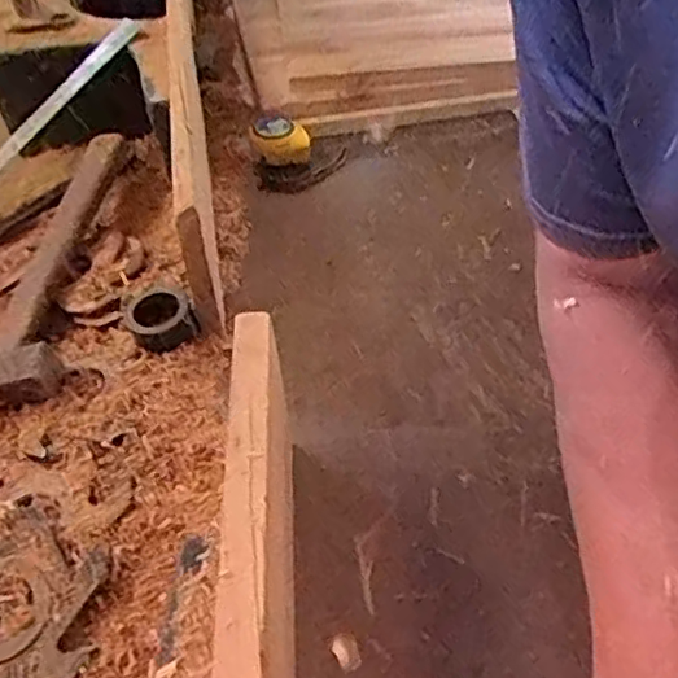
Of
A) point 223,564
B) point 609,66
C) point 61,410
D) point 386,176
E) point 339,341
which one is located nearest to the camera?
point 609,66

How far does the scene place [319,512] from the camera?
0.453m

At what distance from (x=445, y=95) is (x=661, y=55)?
0.549 metres

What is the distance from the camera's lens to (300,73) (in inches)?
29.92

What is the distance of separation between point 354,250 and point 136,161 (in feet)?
0.793

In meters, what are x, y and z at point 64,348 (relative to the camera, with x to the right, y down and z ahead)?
(-0.204, 0.007, 0.544)

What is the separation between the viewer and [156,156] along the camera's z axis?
0.702 metres

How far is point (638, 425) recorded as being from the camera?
0.356m

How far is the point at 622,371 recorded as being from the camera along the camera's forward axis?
363 millimetres

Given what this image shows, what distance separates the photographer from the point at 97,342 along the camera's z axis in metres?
0.550

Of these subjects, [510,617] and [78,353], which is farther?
[78,353]

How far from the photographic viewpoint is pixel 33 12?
2.215ft

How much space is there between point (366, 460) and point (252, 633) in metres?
0.213

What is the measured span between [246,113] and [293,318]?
33.1 cm

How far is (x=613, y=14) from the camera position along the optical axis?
0.254 m

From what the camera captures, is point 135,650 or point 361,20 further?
point 361,20

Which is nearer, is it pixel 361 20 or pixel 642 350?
pixel 642 350

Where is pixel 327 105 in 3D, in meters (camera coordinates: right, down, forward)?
(-0.012, -0.241, 0.744)

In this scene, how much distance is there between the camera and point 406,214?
66.6cm

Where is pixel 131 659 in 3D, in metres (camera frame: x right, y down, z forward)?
(-0.112, 0.173, 0.395)

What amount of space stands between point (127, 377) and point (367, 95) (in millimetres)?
413

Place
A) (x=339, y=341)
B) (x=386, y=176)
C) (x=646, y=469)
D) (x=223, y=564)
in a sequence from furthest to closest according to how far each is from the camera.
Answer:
(x=386, y=176) → (x=339, y=341) → (x=646, y=469) → (x=223, y=564)

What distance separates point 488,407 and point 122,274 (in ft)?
1.002
